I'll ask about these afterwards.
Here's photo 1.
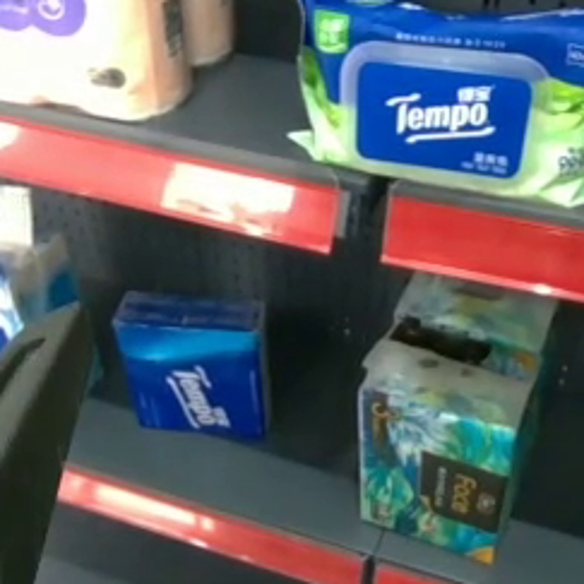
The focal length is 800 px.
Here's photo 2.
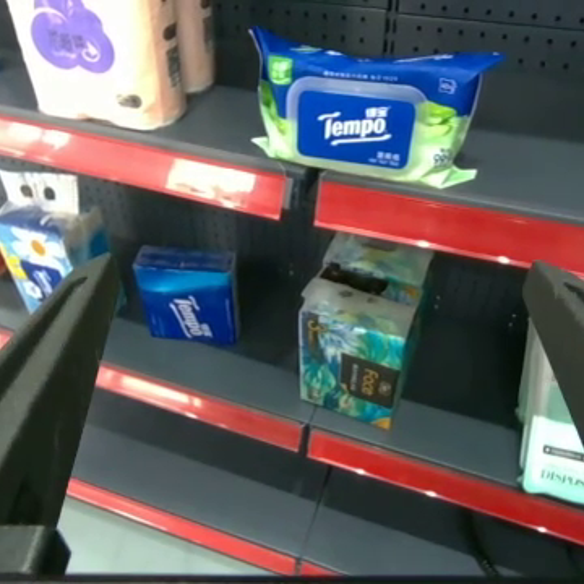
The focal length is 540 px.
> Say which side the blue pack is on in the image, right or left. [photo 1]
Left
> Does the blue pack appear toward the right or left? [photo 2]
Left
